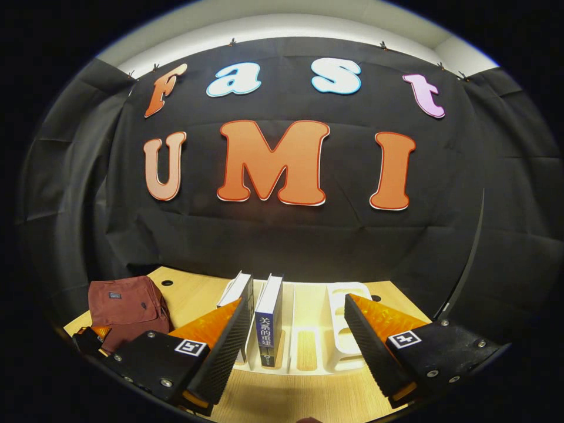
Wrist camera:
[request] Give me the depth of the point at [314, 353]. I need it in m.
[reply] ~0.333m.
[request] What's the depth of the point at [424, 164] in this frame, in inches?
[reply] ~19.7in.
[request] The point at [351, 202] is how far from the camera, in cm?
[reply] ~56.3cm.
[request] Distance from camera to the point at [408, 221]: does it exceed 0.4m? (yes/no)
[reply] Yes.
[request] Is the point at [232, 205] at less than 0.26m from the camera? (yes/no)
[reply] No.
